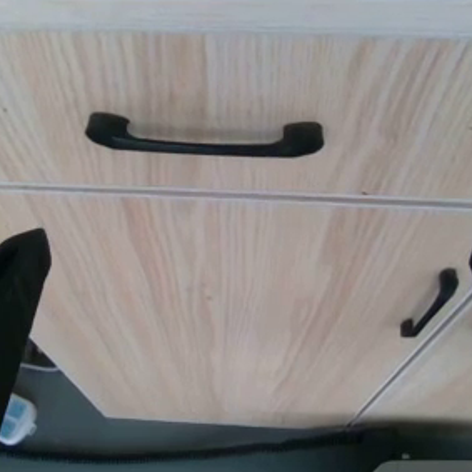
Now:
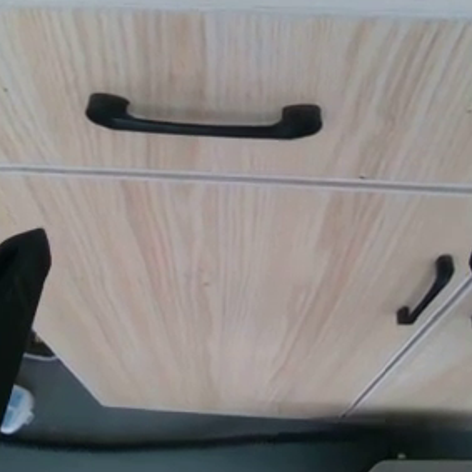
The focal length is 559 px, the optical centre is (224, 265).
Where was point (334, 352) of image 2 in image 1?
[337, 364]
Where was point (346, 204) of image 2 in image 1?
[348, 219]
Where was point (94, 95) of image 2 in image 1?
[94, 115]
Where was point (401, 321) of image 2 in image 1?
[404, 333]
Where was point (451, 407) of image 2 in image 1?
[455, 417]
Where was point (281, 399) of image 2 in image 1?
[284, 409]
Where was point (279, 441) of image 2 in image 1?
[283, 451]
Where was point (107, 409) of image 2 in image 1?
[110, 420]
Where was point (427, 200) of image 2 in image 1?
[430, 215]
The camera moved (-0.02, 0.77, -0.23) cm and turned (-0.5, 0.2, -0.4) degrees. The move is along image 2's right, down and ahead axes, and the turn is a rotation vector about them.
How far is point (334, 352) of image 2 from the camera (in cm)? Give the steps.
In image 1: (337, 364)
Lens distortion: small
Corrected for the turn = (337, 364) rotated by (0.5, -0.2, 0.4) degrees = (334, 360)
Parallax in y = 360 - 352 = 8 px, too small to triangulate
Depth by eye ≈ 64.2 cm
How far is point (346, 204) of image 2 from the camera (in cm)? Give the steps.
In image 1: (348, 219)
Lens distortion: small
Corrected for the turn = (348, 219) rotated by (0.5, -0.2, 0.4) degrees = (346, 215)
Parallax in y = 215 - 204 = 11 px
Pixels from centre = 215 - 265 = -50 px
Depth = (focal length × move down - pixels from centre × move ahead) / parallax = (559 × 0.77 - (-50) × (-0.23)) / 11 = (430.43 - 11.5) / 11 = 418.93 / 11 = 38.1 cm
